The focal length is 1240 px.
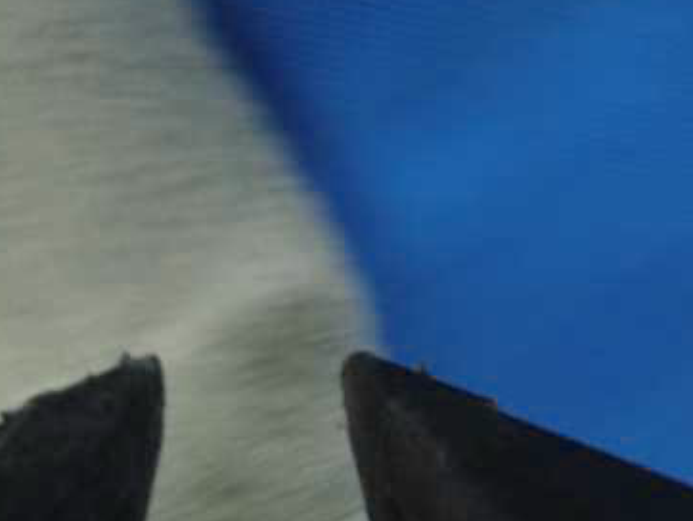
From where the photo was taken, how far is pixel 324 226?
19.1cm

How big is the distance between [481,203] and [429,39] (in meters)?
0.03

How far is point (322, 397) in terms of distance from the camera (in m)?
0.19

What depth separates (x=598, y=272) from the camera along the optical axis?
21.2 centimetres

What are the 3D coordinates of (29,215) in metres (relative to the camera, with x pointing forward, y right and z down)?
(0.174, -0.045, -0.006)

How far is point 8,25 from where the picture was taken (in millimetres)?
167

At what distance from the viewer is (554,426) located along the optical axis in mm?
217

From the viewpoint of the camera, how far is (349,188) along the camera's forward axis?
0.633ft

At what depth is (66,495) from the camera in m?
0.10

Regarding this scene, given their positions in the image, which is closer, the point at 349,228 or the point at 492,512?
the point at 492,512

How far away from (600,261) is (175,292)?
0.07m

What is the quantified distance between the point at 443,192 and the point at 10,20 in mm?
72

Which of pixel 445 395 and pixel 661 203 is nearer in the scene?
pixel 445 395

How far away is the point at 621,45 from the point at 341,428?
0.241 feet

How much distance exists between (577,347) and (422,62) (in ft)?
0.19

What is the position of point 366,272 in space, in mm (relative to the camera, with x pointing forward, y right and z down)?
(198, 3, 2)

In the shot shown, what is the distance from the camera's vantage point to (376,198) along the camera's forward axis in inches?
7.68

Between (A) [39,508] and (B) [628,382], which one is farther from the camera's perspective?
(B) [628,382]

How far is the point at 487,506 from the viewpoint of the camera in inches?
3.83

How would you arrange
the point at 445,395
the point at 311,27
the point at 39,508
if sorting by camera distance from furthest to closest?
1. the point at 311,27
2. the point at 445,395
3. the point at 39,508

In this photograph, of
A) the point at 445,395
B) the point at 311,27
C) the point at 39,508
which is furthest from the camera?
the point at 311,27

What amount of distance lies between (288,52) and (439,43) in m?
0.02

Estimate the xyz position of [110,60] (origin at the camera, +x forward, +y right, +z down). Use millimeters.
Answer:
(173, -33, -28)
